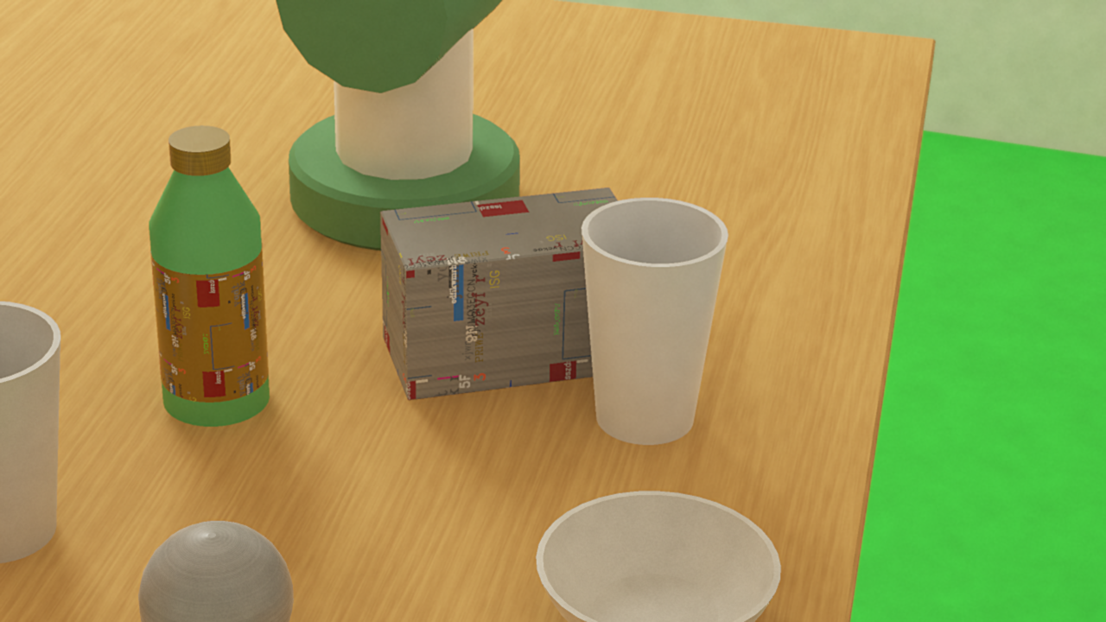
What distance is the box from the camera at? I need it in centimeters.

111.7 centimeters

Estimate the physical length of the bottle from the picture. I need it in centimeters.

15.8 centimeters

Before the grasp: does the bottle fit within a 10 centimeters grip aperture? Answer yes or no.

Yes

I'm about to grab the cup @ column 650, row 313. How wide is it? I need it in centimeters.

6.2 centimeters

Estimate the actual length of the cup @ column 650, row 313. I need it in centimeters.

12.5 centimeters

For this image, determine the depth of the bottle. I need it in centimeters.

107.1 centimeters

